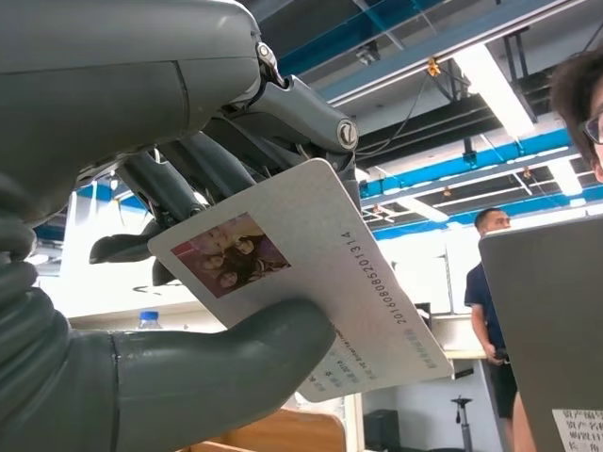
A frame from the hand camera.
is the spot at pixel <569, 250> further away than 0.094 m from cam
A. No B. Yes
B.
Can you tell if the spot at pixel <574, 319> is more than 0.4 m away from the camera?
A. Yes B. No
B.
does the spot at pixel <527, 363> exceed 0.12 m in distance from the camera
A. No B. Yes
B.
